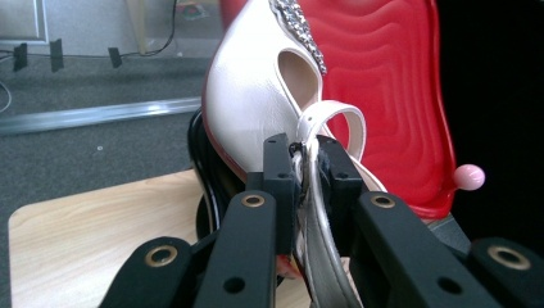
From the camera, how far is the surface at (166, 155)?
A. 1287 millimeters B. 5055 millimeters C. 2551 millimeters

A

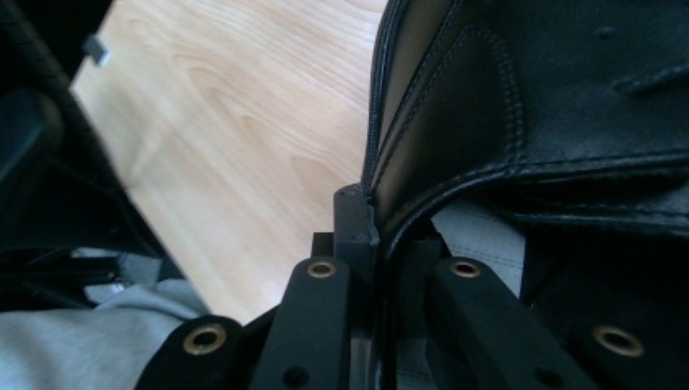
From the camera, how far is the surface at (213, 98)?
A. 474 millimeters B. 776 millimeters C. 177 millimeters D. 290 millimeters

D

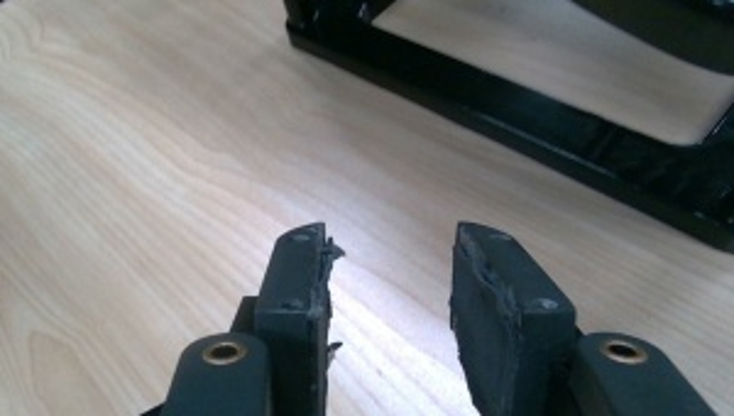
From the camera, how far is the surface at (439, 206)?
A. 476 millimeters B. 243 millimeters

B

